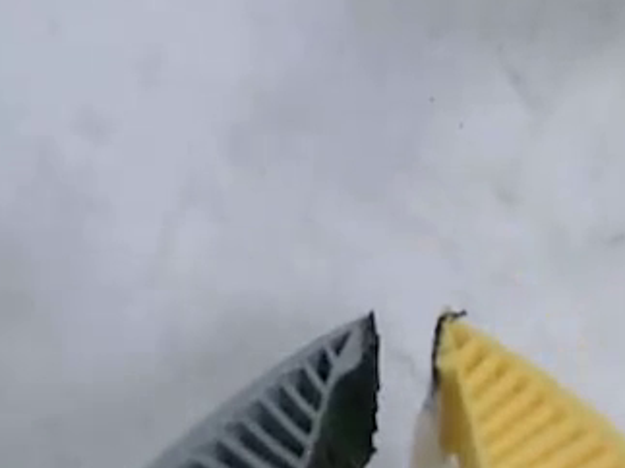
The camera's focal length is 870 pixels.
Measured from the camera, the closer of pixel 349,420 and pixel 357,80 is pixel 349,420.
Between pixel 480,234 and the white table at pixel 107,120, the lens is nearest to pixel 480,234.
Of pixel 494,296 and pixel 358,39, the one sitting further away is pixel 358,39.
